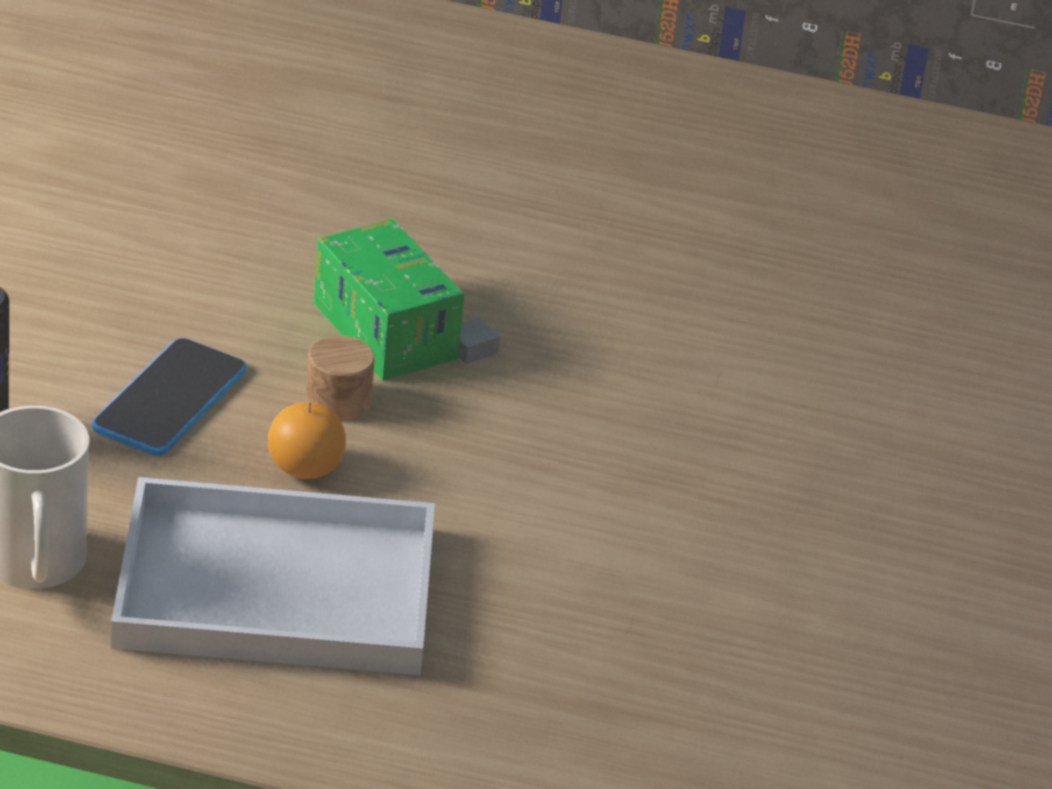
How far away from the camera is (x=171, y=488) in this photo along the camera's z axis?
9.190 ft

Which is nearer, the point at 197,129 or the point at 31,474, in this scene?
the point at 31,474

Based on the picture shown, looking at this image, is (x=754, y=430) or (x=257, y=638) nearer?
(x=257, y=638)

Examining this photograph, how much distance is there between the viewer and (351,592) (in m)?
2.753

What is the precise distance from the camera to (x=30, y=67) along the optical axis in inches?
129.89

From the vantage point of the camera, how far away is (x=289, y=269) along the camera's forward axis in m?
3.084

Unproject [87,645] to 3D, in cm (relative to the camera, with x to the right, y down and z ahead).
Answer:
(-32.4, 18.6, 268.3)

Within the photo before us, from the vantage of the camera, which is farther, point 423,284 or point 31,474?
point 423,284

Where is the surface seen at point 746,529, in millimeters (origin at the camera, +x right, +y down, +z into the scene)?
(174, 107, 2860)

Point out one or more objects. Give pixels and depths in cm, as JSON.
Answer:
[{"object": "block", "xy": [477, 341], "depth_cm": 299.7}, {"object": "phone", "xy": [169, 396], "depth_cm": 291.7}]

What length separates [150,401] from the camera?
2.910 metres

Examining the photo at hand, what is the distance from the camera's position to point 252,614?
2722 mm

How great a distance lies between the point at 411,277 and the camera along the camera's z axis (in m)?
2.974

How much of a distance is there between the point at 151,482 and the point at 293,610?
16.3cm

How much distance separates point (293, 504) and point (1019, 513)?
584 mm

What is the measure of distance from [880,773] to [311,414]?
53.4cm

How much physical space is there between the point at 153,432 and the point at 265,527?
0.139m

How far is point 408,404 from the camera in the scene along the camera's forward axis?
2.950 meters
